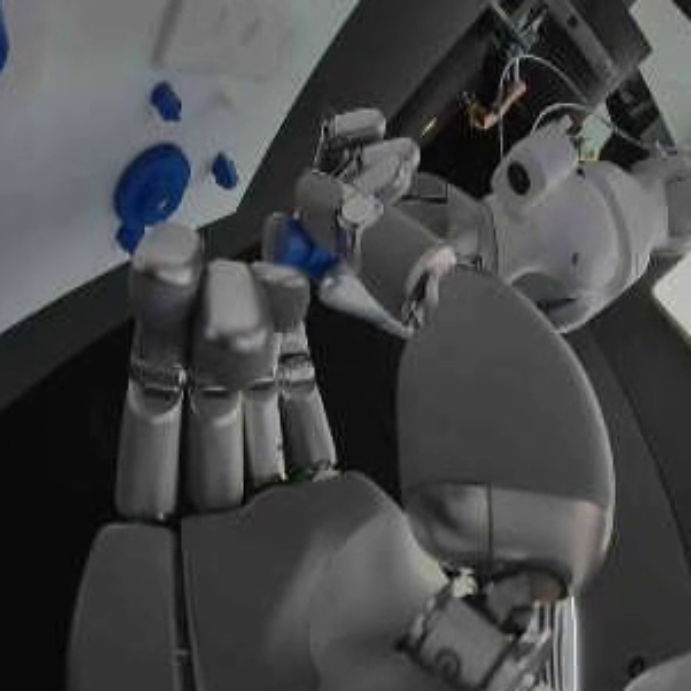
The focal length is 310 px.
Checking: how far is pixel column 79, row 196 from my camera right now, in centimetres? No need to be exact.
14 centimetres
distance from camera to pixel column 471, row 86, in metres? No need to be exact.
1.44 metres
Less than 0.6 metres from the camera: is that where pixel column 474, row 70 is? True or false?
False
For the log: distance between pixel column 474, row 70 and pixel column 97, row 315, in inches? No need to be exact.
71 inches
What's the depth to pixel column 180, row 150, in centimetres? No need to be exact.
18 centimetres
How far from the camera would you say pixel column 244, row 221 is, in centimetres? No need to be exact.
42 centimetres
